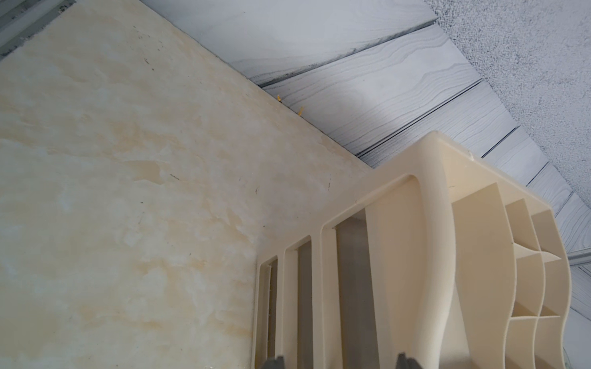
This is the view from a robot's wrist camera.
How much distance lies between the surface at (583, 128) and the surface at (404, 316), point to point?
A) 30.9 inches
B) 14.6 inches
C) 10.0 inches
D) 21.2 inches
Answer: D
Camera-to-surface at (408, 67) range?
A) 29.0 inches
B) 16.7 inches
Answer: B
Pick the nearer of the surface at (107, 293) and the surface at (432, 285).
A) the surface at (107, 293)
B) the surface at (432, 285)
Answer: B
Depth estimate for the surface at (583, 128), please.
A) 42.4 inches
B) 26.1 inches
C) 16.1 inches
D) 68.7 inches
Answer: C
Can you tell how far the surface at (30, 75) is from the camera?
A) 7.4 inches
B) 13.5 inches
C) 24.6 inches
D) 4.1 inches
Answer: B
Estimate how far the surface at (432, 285) lies from the surface at (30, 75) in the physical scene.
A) 10.2 inches
B) 6.0 inches
C) 17.2 inches
D) 29.2 inches
Answer: C
